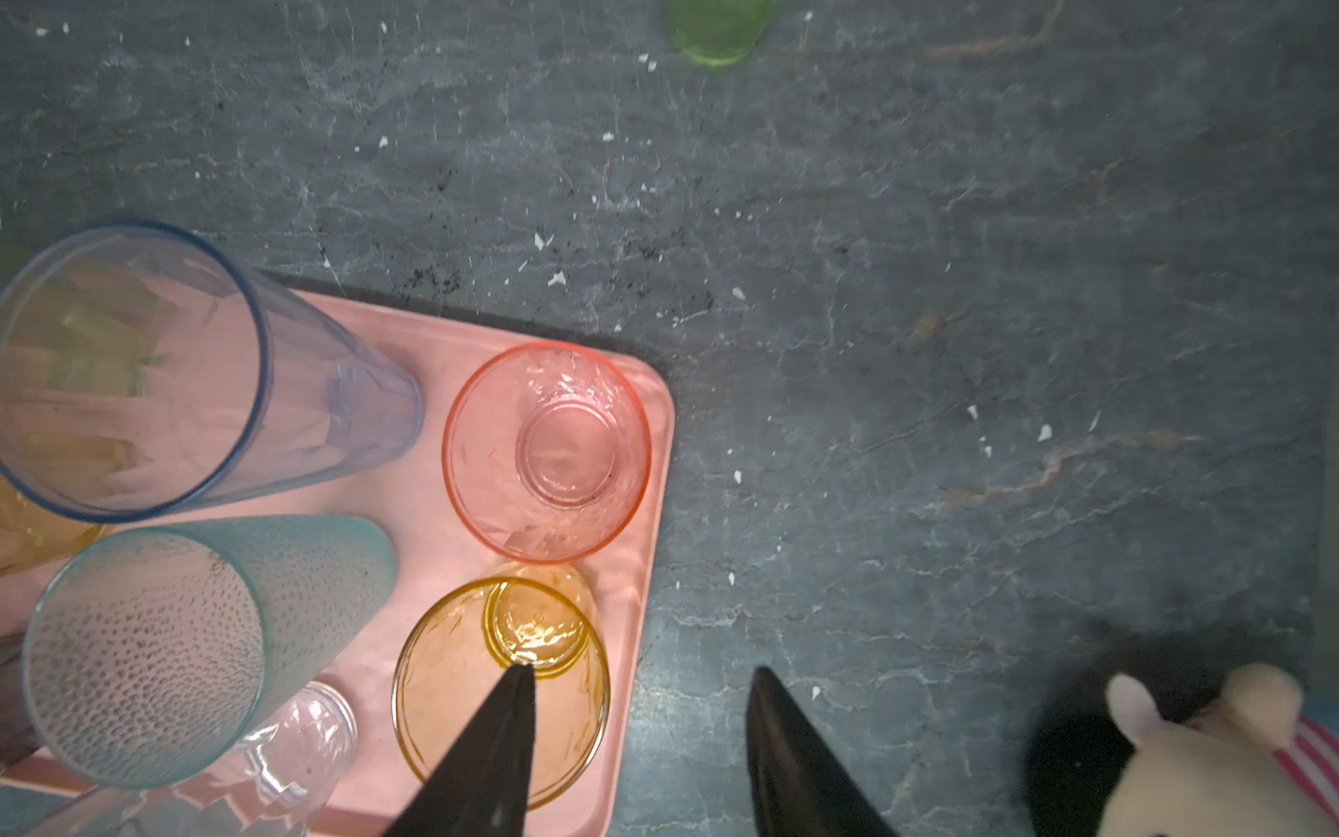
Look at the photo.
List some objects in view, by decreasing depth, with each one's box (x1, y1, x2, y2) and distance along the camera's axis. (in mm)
pink tray: [0, 294, 675, 837], 274 mm
clear plastic cup: [24, 681, 357, 837], 258 mm
teal textured cup: [23, 515, 396, 789], 154 mm

